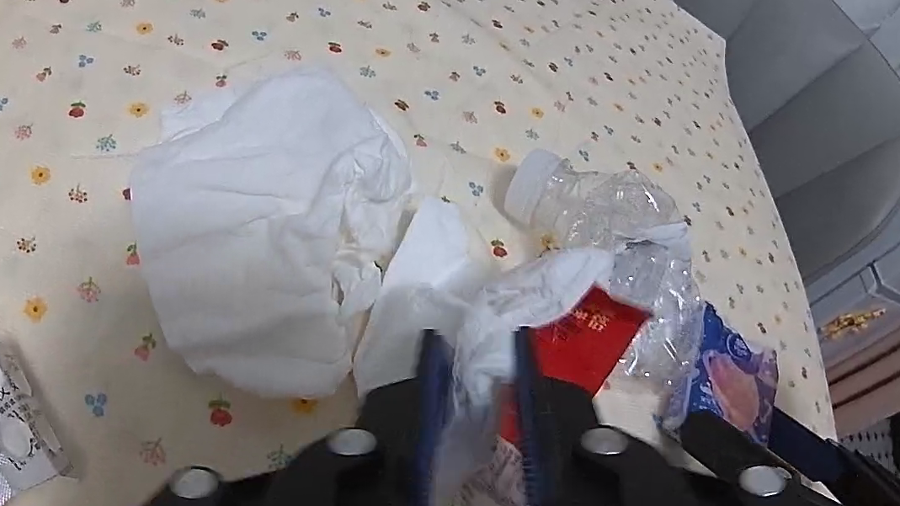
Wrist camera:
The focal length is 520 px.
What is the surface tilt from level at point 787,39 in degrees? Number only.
65
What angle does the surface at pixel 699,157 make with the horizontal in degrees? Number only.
0
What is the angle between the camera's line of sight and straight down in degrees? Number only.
40
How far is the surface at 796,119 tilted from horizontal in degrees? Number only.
72
